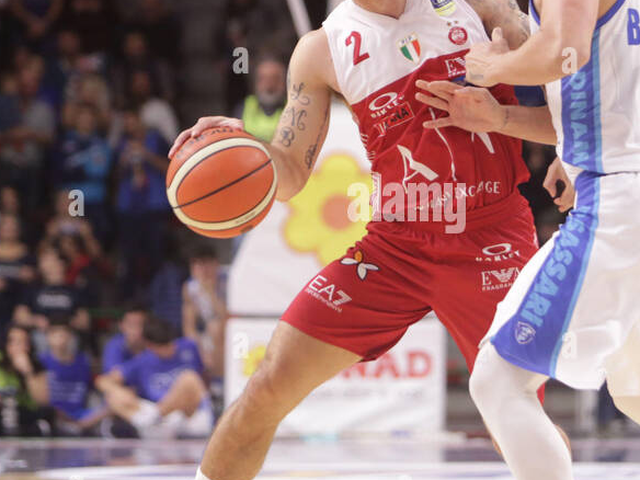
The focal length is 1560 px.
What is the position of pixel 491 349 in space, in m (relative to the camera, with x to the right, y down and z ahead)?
(0.49, 0.31, 4.45)

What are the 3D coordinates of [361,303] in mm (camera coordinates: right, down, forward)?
(131, 200, 4963)

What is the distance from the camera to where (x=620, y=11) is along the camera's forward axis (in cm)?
440

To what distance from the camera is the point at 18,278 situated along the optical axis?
12500 millimetres

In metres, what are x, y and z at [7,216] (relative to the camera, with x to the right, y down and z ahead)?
(-2.57, -0.19, 13.03)

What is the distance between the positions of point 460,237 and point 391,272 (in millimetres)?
248

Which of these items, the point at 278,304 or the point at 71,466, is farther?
the point at 278,304

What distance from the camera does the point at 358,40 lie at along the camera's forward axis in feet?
16.9

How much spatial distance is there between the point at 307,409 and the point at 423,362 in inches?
38.2

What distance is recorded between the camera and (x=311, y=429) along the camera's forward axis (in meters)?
11.9

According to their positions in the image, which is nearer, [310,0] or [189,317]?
[189,317]

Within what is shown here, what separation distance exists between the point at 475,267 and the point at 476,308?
0.42 feet

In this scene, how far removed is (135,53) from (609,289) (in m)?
11.4

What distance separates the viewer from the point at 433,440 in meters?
11.7

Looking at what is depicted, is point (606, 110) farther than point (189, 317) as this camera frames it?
No

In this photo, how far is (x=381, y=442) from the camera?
11619mm

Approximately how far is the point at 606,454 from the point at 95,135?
5.86 meters

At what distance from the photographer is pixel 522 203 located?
512cm

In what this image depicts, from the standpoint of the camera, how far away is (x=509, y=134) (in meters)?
4.68

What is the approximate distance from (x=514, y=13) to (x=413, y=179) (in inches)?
26.9

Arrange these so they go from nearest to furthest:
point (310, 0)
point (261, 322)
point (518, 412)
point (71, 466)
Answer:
point (518, 412), point (71, 466), point (261, 322), point (310, 0)

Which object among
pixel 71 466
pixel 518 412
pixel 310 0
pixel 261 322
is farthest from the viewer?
pixel 310 0

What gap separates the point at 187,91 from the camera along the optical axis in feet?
55.1
